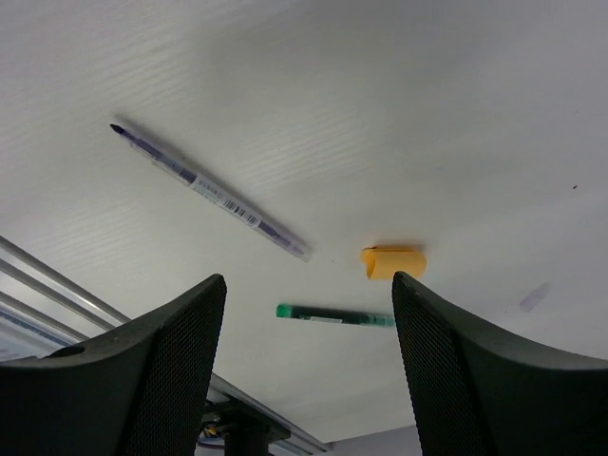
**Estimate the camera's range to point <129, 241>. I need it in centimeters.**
23.4 centimeters, roughly.

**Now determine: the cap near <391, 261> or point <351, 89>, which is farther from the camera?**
The cap near <391, 261>, by depth.

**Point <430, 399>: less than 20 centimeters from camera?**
Yes

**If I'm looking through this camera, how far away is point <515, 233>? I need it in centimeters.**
Maybe 27.4 centimeters.

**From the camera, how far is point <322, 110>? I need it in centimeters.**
Estimated at 18.1 centimeters.

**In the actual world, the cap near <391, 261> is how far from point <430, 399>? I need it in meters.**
About 0.165 meters.

